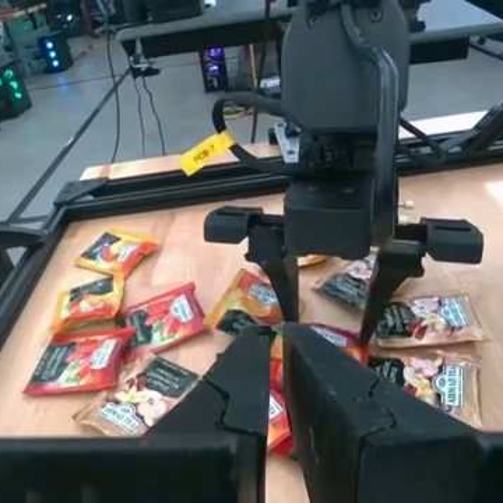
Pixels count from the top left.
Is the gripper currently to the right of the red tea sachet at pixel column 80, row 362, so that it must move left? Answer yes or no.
Yes.
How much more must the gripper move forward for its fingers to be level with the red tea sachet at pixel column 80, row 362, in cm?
About 20.7 cm along the axis.
